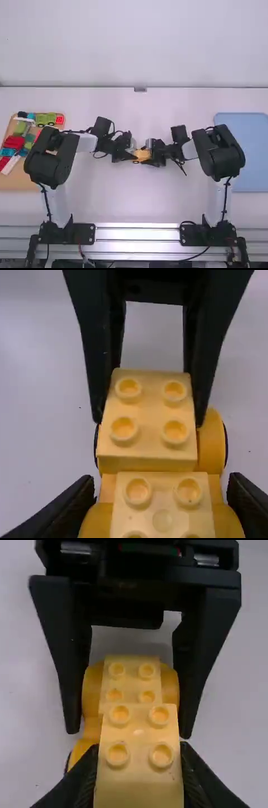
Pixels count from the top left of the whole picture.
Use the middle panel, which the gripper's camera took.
Quick one: depth of the yellow block at (145, 421)?
1: 8 cm 2: 12 cm
=> 1
The yellow block at (145, 421): lateral and vertical shift needed to align the TCP?
1: 1 cm to the left / 3 cm down 2: 1 cm to the left / 3 cm up
=> 2
